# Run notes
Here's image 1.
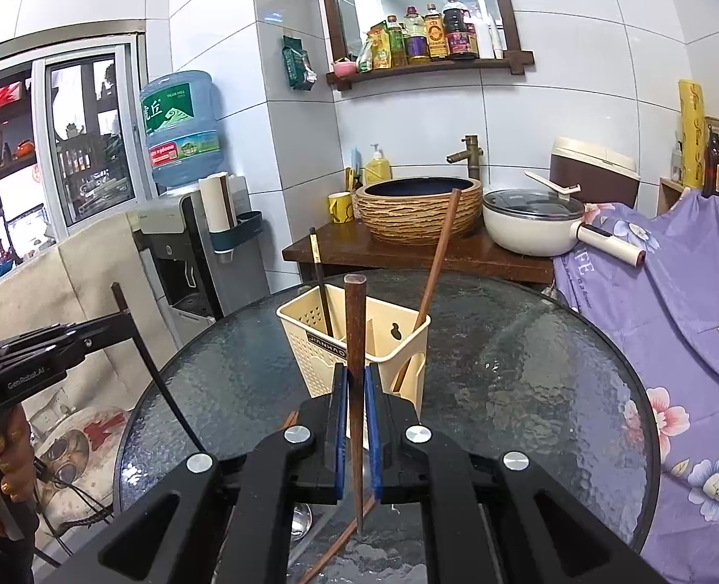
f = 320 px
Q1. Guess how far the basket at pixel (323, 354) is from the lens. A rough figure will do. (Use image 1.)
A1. 11in

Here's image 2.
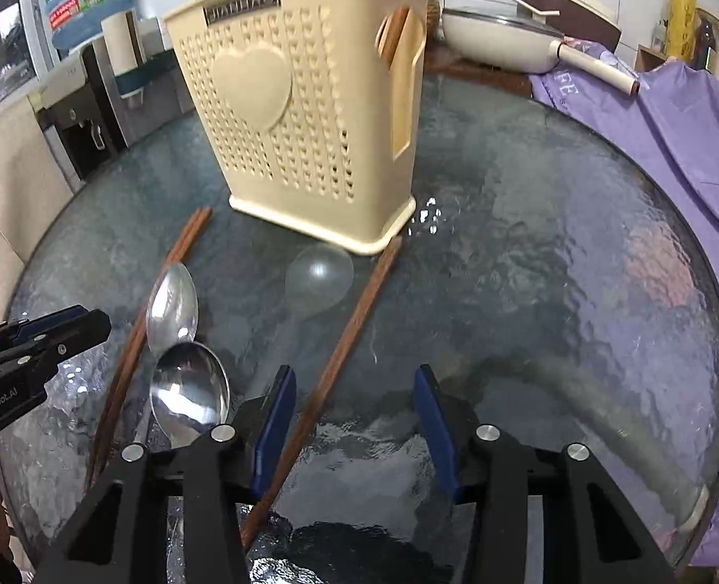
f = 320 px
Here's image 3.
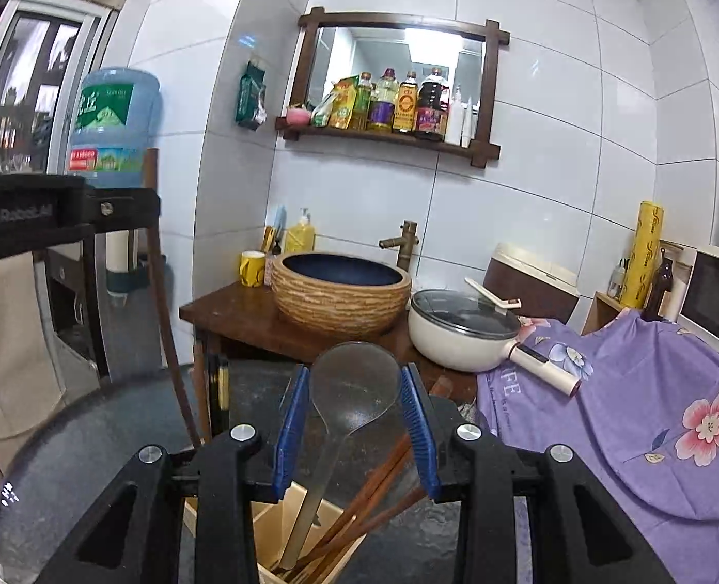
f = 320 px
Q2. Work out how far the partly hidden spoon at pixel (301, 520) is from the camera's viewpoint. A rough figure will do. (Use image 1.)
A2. 9in

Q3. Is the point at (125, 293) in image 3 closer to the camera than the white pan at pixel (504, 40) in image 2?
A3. No

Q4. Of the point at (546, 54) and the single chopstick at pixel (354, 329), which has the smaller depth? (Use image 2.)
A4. The single chopstick at pixel (354, 329)

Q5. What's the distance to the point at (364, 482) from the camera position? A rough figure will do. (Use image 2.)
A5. 4in

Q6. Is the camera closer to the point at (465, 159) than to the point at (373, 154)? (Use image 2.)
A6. No

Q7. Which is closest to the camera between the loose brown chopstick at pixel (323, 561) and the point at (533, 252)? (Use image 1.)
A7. The loose brown chopstick at pixel (323, 561)

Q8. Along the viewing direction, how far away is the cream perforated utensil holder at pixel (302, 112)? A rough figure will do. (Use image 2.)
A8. 5in

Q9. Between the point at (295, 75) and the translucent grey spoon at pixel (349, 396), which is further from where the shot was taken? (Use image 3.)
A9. The point at (295, 75)

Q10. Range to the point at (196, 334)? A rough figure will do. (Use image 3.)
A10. 35in

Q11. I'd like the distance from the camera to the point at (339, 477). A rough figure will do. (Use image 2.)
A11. 4in

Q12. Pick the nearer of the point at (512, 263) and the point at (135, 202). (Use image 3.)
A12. The point at (135, 202)

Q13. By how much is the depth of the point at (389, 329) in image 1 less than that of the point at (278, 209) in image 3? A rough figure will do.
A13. 32in

